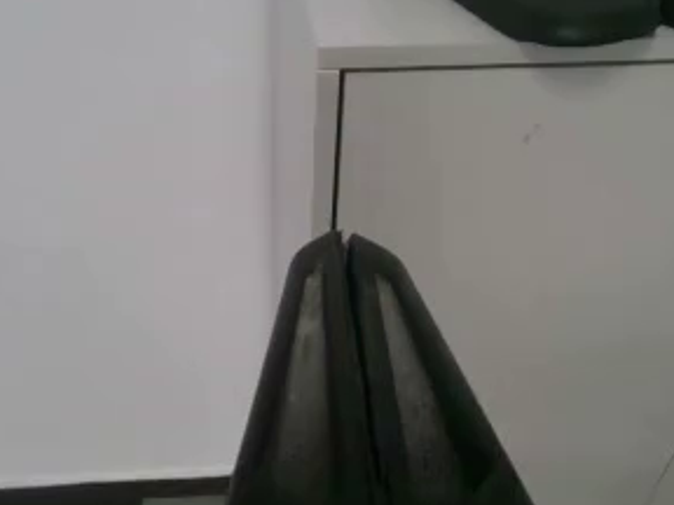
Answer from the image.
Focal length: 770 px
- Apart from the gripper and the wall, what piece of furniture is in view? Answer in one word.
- Cabinet
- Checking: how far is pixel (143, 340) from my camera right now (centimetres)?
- 73.1 cm
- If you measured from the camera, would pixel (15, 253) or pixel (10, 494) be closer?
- Pixel (15, 253)
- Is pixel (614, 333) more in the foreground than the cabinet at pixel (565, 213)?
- No
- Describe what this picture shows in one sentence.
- A closed dark gripper points toward a plain white cabinet beside a white wall, with part of a dark object resting on top of the cabinet.
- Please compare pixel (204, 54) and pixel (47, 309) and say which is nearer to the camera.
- Pixel (204, 54)
